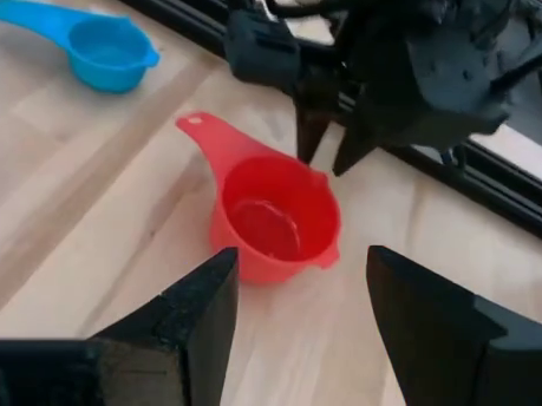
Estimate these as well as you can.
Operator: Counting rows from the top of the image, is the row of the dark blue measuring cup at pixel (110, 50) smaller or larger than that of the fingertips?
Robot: smaller
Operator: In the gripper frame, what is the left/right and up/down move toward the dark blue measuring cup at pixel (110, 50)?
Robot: left 144 mm and up 58 mm
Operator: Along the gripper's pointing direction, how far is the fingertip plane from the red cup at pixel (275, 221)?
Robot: 175 mm
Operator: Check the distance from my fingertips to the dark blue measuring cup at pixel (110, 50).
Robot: 299 mm
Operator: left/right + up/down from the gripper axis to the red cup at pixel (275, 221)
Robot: left 2 mm and down 67 mm
